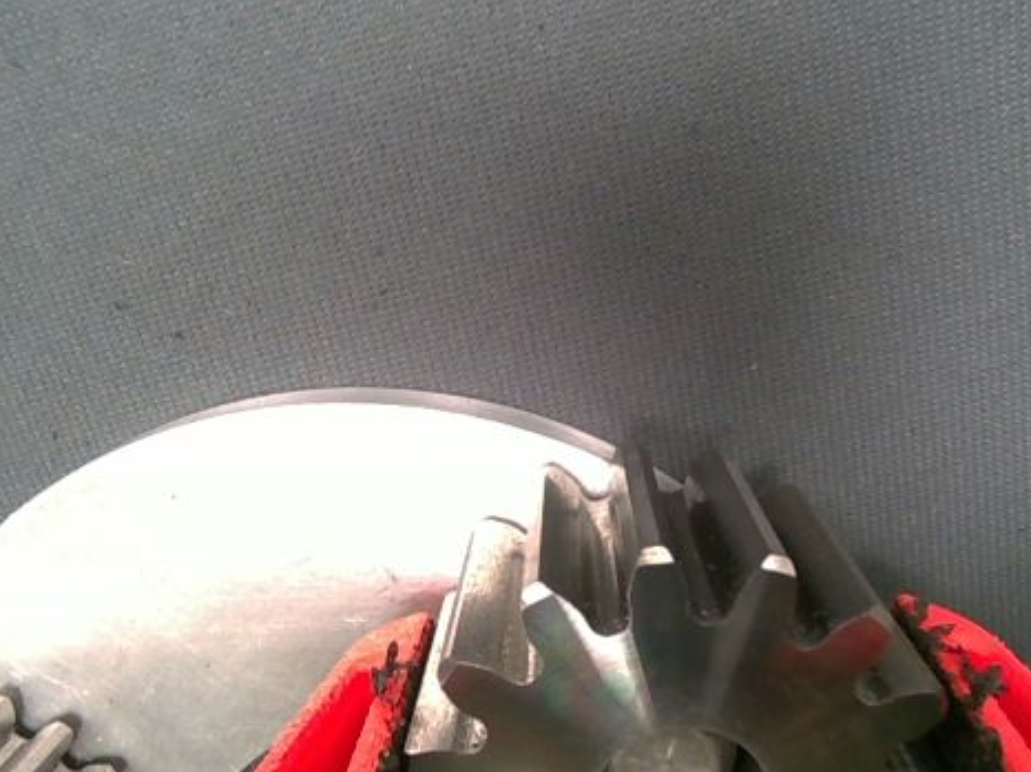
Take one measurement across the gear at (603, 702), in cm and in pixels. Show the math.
Actual size ≈ 4.7 cm
Opposite edges: (419, 702), (943, 702)
Size in pixels = 943 - 419 = 524 px
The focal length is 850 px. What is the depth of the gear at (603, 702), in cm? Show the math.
Depth = focal length * actual size / size in pixels = 850 * 4.7 / 524 = 7.6 cm
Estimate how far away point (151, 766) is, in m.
0.107
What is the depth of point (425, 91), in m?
0.092
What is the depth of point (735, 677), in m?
0.071
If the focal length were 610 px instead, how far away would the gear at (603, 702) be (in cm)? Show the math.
Depth = focal length * actual size / size in pixels = 610 * 4.7 / 524 = 5.5 cm
